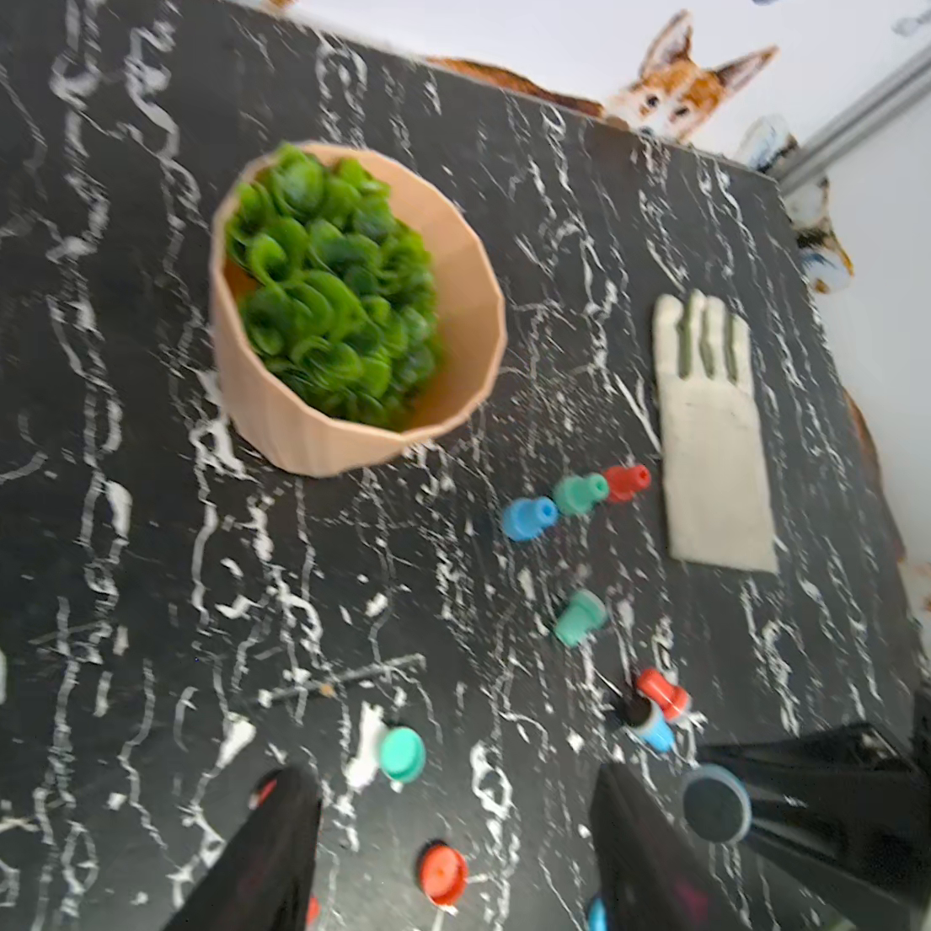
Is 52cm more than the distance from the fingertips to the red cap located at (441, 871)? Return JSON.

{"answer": true}

